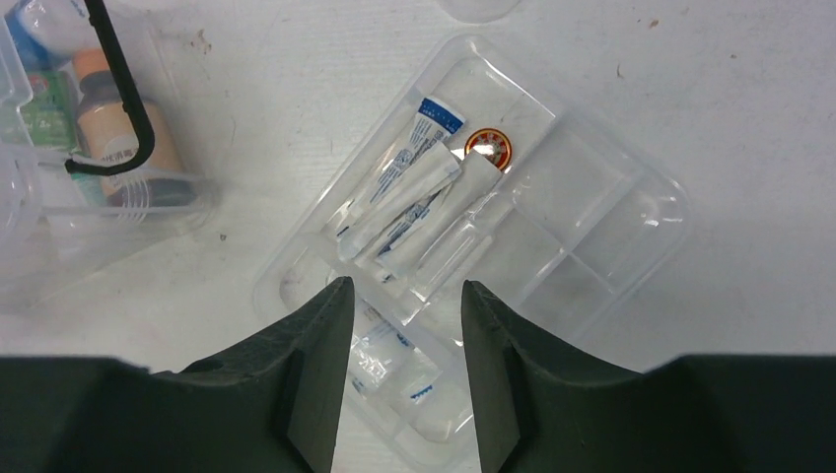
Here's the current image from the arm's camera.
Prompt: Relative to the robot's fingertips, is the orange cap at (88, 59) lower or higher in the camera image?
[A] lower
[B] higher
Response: B

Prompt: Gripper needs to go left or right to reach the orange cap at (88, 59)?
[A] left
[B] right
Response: A

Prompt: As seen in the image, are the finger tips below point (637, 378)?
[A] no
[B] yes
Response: A

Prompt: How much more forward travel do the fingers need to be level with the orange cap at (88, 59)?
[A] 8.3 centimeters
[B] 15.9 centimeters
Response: B

